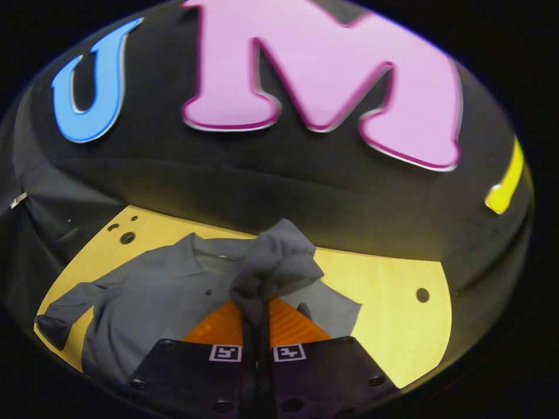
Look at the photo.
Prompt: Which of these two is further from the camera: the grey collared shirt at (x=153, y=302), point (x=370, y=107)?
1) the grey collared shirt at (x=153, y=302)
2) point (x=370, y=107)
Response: 1

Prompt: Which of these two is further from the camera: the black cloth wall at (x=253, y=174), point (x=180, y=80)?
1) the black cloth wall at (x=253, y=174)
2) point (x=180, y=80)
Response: 1

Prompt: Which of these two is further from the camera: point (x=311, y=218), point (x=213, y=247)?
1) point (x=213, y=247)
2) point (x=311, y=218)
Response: 1

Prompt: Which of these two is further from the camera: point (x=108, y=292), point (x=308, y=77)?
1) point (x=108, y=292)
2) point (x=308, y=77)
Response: 1

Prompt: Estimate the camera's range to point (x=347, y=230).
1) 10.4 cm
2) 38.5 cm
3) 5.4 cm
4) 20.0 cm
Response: 2

